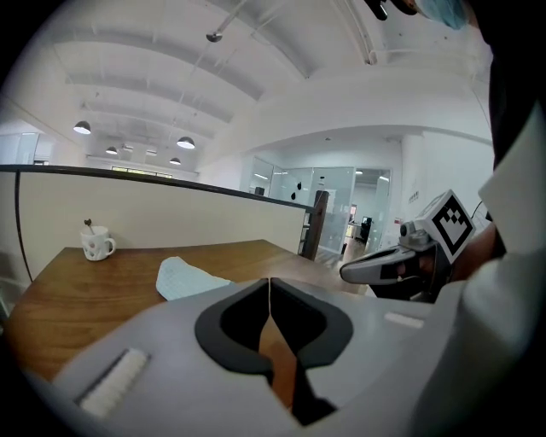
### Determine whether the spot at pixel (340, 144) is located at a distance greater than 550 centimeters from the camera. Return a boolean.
false

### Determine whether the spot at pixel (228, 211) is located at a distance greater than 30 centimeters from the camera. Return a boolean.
true

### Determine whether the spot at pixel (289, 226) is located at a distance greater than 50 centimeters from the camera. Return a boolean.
true

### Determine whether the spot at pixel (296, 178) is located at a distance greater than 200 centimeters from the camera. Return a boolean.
true

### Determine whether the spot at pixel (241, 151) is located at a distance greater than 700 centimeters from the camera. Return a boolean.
false

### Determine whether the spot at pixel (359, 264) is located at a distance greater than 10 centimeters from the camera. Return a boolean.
true

